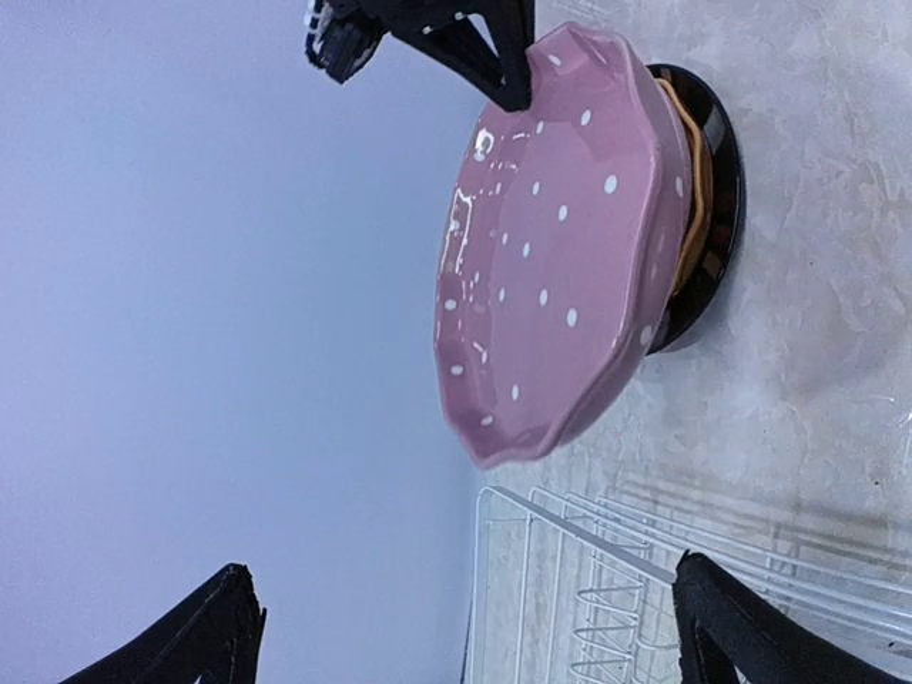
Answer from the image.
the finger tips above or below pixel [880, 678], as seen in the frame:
above
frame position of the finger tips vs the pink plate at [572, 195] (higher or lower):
lower
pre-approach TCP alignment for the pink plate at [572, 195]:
right 1.9 inches / up 2.1 inches
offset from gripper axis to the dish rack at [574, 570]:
right 4.3 inches / down 11.6 inches
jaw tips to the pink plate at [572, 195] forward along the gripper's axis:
5.8 inches
